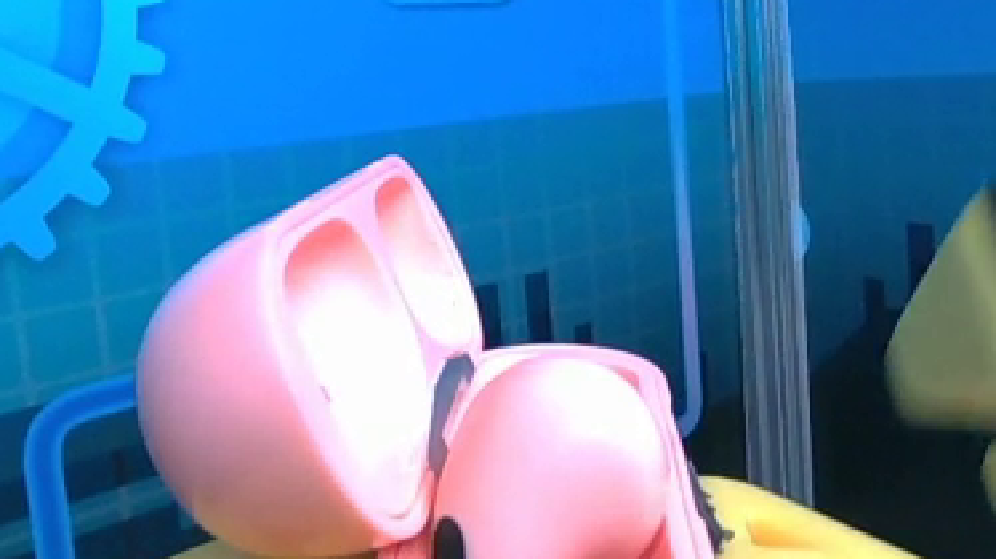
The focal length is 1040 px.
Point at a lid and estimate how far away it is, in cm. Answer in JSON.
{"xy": [246, 373], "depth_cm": 6.0}
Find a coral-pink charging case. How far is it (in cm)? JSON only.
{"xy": [334, 334], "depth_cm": 7.4}
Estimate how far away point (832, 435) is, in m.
0.83
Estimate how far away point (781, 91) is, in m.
0.81
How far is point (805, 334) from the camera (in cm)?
83.1
